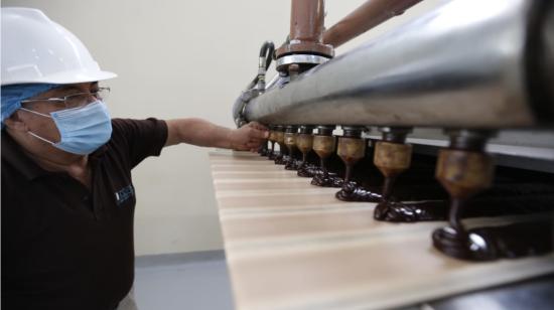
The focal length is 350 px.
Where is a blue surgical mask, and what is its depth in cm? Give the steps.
Location: (80, 128)
Opposite edges: (28, 132), (111, 125)
Apparent size = √((111 - 28)² + (132 - 125)²) = 83 px
Actual size ≈ 16.0 cm
Distance = focal length · actual size / apparent size = 350 · 16.0 / 83 = 67.5 cm
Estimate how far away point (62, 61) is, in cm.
64.8
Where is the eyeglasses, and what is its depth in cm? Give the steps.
Location: (76, 99)
Opposite edges: (22, 103), (109, 94)
Apparent size = √((109 - 22)² + (103 - 94)²) = 87 px
Actual size ≈ 16.9 cm
Distance = focal length · actual size / apparent size = 350 · 16.9 / 87 = 68.0 cm
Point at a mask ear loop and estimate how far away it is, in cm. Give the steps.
Location: (31, 132)
Opposite edges: (28, 109), (51, 144)
Apparent size = √((51 - 28)² + (144 - 109)²) = 42 px
Actual size ≈ 7.8 cm
Distance = focal length · actual size / apparent size = 350 · 7.8 / 42 = 65.0 cm
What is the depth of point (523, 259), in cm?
30.5
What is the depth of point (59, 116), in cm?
65.5
